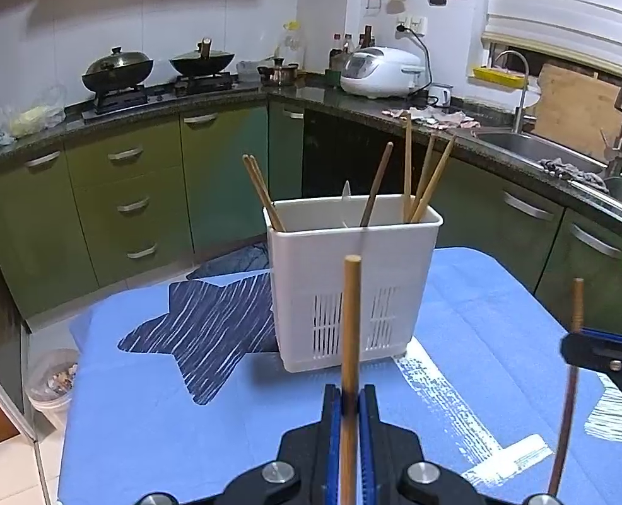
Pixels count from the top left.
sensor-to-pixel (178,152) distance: 1.5m
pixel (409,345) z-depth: 0.4m
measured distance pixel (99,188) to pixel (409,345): 1.4m
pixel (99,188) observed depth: 1.4m
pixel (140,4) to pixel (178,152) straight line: 0.9m
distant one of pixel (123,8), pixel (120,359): Pixel (123,8)
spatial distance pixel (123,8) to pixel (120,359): 1.9m
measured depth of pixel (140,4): 1.5m
